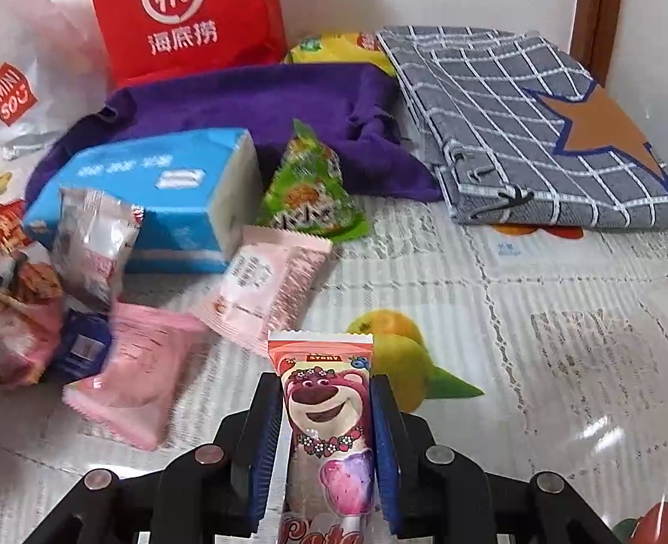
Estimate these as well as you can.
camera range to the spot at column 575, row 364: 16.5 centimeters.
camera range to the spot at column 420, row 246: 22.5 centimeters.
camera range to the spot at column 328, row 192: 21.0 centimeters.
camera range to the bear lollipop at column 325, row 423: 9.6 centimeters.
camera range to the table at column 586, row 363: 16.4 centimeters.
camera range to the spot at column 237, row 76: 38.8 centimeters.
